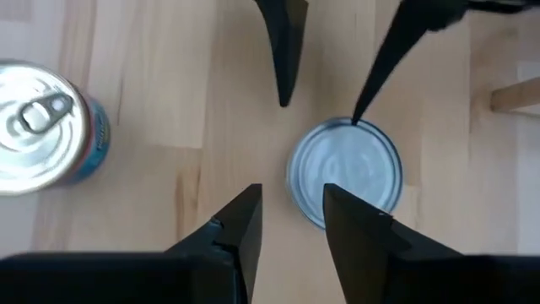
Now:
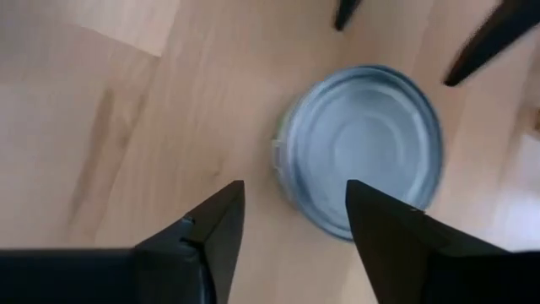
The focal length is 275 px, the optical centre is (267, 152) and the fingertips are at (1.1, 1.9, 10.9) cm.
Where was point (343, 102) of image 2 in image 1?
[322, 143]
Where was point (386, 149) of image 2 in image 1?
[359, 168]
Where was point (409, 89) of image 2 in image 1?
[365, 123]
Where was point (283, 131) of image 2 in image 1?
[289, 172]
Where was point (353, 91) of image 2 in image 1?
[326, 135]
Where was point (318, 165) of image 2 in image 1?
[317, 189]
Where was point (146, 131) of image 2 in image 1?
[205, 194]
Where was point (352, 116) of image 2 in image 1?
[330, 152]
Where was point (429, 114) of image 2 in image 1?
[385, 135]
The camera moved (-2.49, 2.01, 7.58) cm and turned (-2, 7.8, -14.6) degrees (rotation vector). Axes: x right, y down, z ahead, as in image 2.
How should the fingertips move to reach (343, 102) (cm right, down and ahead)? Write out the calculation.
Match in image 1: (322, 143)
Lens distortion: small
With the camera's turn undone = (322, 143) rotated by (2, -7.8, 14.6) degrees = (286, 143)
Disparity in x = 286 − 343 = -57 px
Pixels from centre = 286 − 267 = 19 px
Depth = (focal length × move right − pixels from centre × move ahead) / disparity = (275 × (-2.49) − 19 × 7.58) / (-57) = (-684.75 − 144.02) / (-57) = -828.77 / (-57) = 14.5 cm
Right of the camera = (x − centre x) × depth / focal length = (343 − 267) × 14.5 / 275 = 4.0 cm
Down from the camera = (y − centre y) × depth / focal length = (102 − 152) × 14.5 / 275 = -2.6 cm
From the fingertips = (right, down, depth) − fingertips = (4.0, -2.6, 14.5) − (1.1, 1.9, 10.9) = (2.9, -4.5, 3.6) cm
Would closing now pinch that exact spot? no
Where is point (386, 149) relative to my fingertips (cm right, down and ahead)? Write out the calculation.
Match in image 1: (359, 168)
Lens distortion: small
With the camera's turn undone = (359, 168) rotated by (2, -7.8, 14.6) degrees = (314, 175)
Disparity in x = 314 − 386 = -72 px
Pixels from centre = 314 − 267 = 47 px
Depth = (focal length × move right − pixels from centre × move ahead) / disparity = (275 × (-2.49) − 47 × 7.58) / (-72) = (-684.75 − 356.26) / (-72) = -1041.01 / (-72) = 14.5 cm
Right of the camera = (x − centre x) × depth / focal length = (386 − 267) × 14.5 / 275 = 6.3 cm
Down from the camera = (y − centre y) × depth / focal length = (149 − 152) × 14.5 / 275 = -0.2 cm
From the fingertips = (right, down, depth) − fingertips = (6.3, -0.2, 14.5) − (1.1, 1.9, 10.9) = (5.2, -2.1, 3.6) cm
Would closing now pinch that exact spot? no
